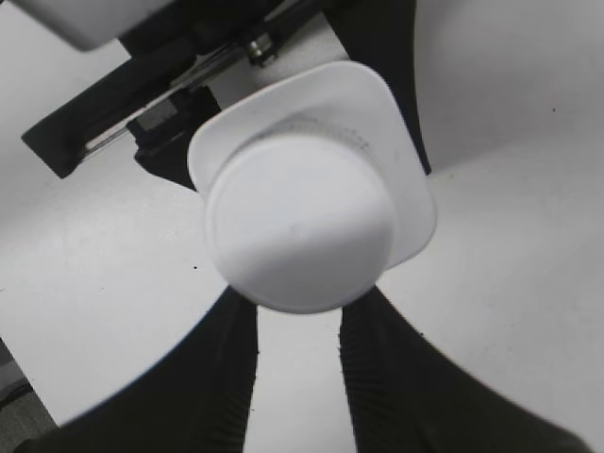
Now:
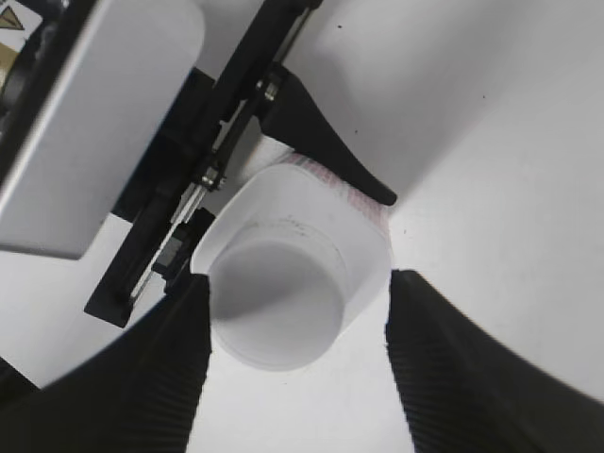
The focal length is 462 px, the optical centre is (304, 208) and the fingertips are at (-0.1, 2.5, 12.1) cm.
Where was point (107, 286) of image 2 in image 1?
[65, 119]
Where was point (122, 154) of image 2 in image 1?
out of view
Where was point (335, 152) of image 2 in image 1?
[403, 87]
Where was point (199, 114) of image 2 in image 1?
out of view
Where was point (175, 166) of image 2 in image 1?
[230, 10]
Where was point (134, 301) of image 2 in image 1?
[87, 154]
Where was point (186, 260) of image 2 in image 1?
[181, 132]
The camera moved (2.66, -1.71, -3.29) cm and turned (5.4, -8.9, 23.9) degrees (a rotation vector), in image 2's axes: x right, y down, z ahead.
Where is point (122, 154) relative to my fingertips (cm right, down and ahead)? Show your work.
Match in image 1: out of view, so can't triangulate
Estimated depth ~ 10.5 cm
Right of the camera = (x - centre x) * depth / focal length = (122 - 304) * 10.5 / 462 = -4.1 cm
Down from the camera = (y - centre y) * depth / focal length = (154 - 208) * 10.5 / 462 = -1.2 cm
Offset = (right, down, depth) - fingertips = (-4.1, -1.2, 10.5) - (-0.1, 2.5, 12.1) = (-4.0, -3.7, -1.6) cm
If I closed now, would that point be between the fingertips? no
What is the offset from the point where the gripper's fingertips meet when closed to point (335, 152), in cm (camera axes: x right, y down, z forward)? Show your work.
Match in image 1: (403, 87)
Lens distortion: small
Corrected for the turn = (403, 87) rotated by (-5.4, 8.9, -23.9) degrees = (425, 83)
Shift in x = 425 - 335 = 90 px
Pixels from centre = 425 - 304 = 121 px
Depth = (focal length * move right - pixels from centre * move ahead) / shift = (462 * 2.66 - 121 * (-3.29)) / 90 = (1228.92 - (-398.09)) / 90 = 1627.01 / 90 = 18.1 cm
Right of the camera = (x - centre x) * depth / focal length = (335 - 304) * 18.1 / 462 = 1.2 cm
Down from the camera = (y - centre y) * depth / focal length = (152 - 208) * 18.1 / 462 = -2.2 cm
Offset = (right, down, depth) - fingertips = (1.2, -2.2, 18.1) - (-0.1, 2.5, 12.1) = (1.3, -4.7, 6.0) cm
If I closed now, would that point be between the fingertips? no
